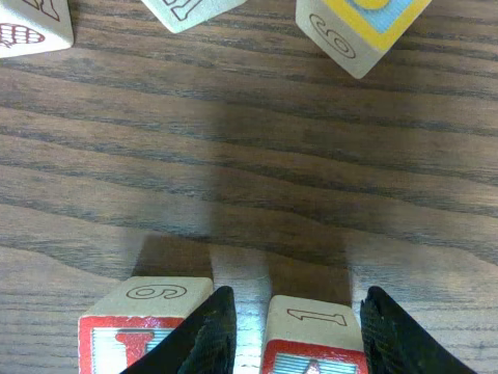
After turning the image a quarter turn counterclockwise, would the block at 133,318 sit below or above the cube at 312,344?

below

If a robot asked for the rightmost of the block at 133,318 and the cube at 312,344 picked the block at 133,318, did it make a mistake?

yes

